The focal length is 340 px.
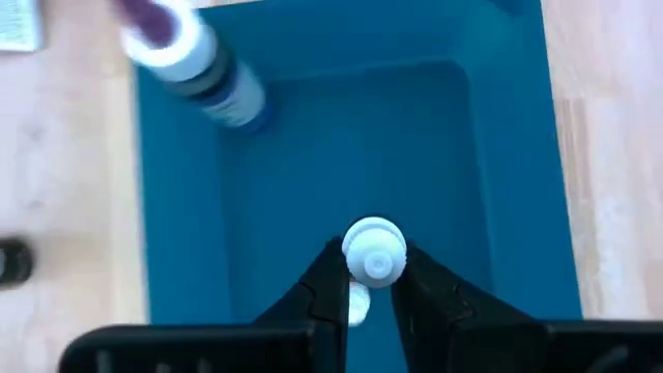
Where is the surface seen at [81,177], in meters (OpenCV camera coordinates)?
(-0.176, -0.009, 0.231)

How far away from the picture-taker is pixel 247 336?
35 mm

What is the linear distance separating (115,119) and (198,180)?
89mm

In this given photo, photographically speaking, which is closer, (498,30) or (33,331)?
(498,30)

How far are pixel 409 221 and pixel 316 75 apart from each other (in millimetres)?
113

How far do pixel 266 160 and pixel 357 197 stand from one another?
0.064 metres

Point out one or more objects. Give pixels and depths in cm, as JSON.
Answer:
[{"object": "tilted purple-tipped bottle", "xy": [198, 64], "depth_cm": 13.5}]

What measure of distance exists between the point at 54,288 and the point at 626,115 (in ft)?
1.285

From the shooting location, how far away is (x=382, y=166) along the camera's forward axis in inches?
8.43

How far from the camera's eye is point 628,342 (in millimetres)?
35

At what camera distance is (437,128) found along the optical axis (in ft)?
0.699

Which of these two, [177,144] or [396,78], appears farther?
[396,78]

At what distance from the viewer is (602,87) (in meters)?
0.208

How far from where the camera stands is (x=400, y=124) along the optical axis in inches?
8.46

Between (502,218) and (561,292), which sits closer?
(561,292)

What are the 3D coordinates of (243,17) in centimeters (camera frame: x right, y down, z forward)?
(-4.6, -8.8, 17.0)

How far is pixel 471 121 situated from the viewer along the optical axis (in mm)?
212

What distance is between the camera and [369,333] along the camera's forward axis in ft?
0.687
